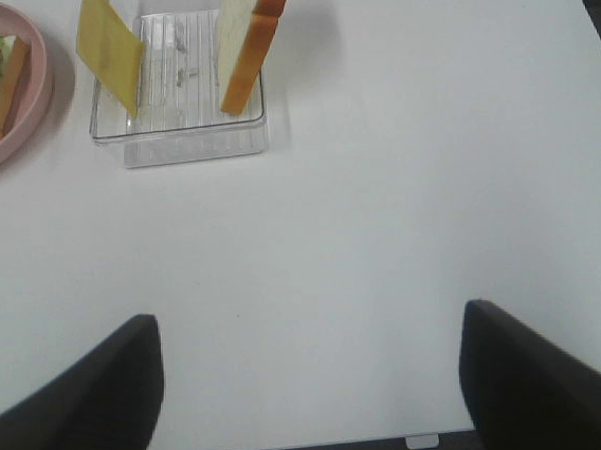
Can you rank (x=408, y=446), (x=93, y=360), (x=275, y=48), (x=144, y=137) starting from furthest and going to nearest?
(x=275, y=48), (x=144, y=137), (x=408, y=446), (x=93, y=360)

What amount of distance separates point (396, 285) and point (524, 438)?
0.966 ft

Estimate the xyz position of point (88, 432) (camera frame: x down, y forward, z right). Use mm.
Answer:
(32, 85, -33)

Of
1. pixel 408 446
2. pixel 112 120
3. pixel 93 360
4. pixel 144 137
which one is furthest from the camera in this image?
pixel 112 120

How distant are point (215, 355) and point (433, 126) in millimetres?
251

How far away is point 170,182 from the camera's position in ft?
1.414

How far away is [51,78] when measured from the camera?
45.9cm

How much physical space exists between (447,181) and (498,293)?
0.095m

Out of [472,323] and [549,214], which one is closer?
[472,323]

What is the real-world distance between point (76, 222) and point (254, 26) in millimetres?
206

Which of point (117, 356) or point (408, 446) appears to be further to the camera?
point (408, 446)

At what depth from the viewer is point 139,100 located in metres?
0.464

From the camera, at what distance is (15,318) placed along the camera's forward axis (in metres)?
0.393

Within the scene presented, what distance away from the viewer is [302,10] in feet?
1.639

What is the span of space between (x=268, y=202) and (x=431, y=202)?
0.418ft

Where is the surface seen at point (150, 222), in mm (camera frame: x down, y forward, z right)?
(-2, 417, -118)

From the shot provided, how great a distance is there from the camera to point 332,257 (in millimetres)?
397

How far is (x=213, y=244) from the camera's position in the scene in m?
0.407

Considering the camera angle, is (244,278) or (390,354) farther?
(244,278)

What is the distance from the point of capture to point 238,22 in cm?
40.2

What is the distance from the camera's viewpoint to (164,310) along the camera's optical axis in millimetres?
389

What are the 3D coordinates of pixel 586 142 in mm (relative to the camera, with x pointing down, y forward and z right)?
(-67, 424, 229)

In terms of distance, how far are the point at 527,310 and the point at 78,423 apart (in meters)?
0.351
